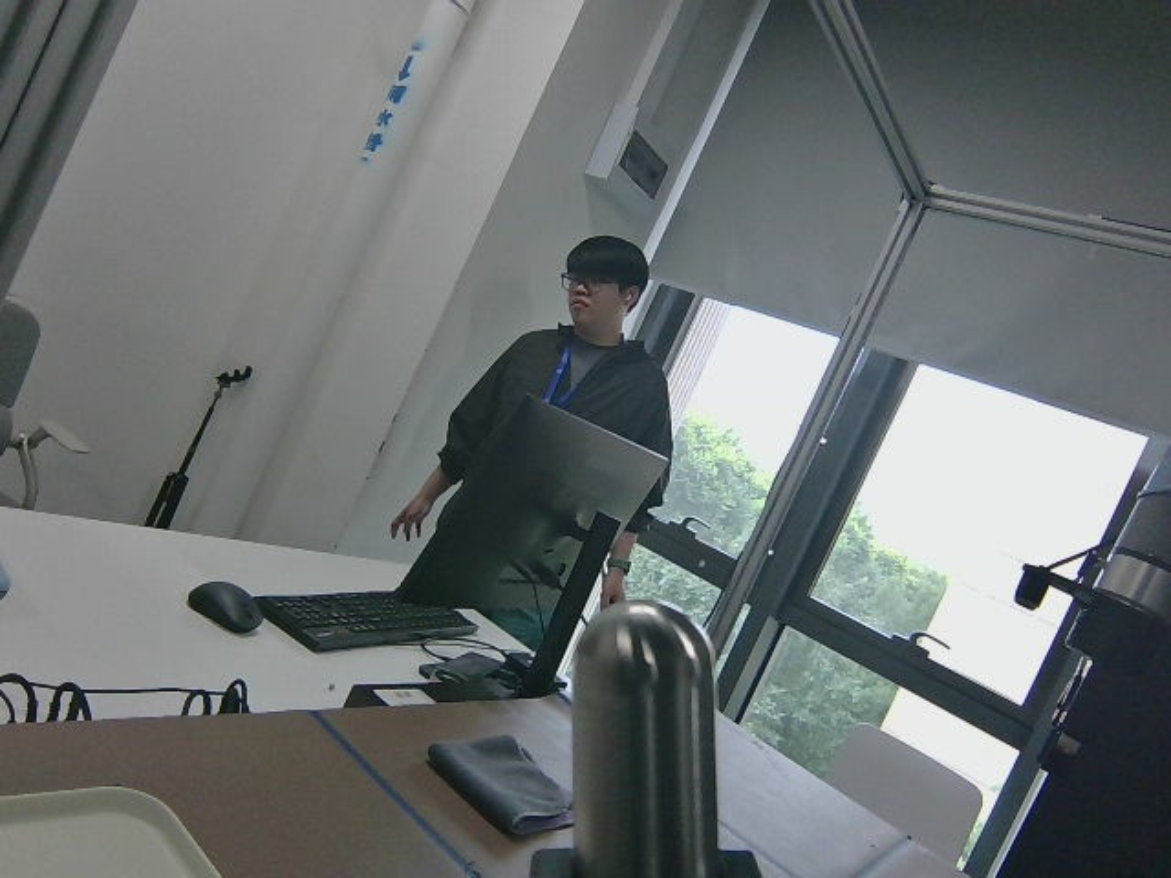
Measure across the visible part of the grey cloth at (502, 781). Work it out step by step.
Real span ≈ 12.1 cm
Endpoints: (462, 741), (550, 829)
Span in pixels = √((550 - 462)² + (829 - 741)²) = 124 px
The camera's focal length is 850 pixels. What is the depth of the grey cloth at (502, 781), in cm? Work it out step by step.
Depth = focal length × real span / span in pixels = 850 × 12.1 / 124 = 82.9 cm
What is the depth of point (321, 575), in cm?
150.4
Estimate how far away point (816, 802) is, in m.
1.18
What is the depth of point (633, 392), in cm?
191.2
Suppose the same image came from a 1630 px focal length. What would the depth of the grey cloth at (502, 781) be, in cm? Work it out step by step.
Depth = focal length × real span / span in pixels = 1630 × 12.1 / 124 = 159.1 cm
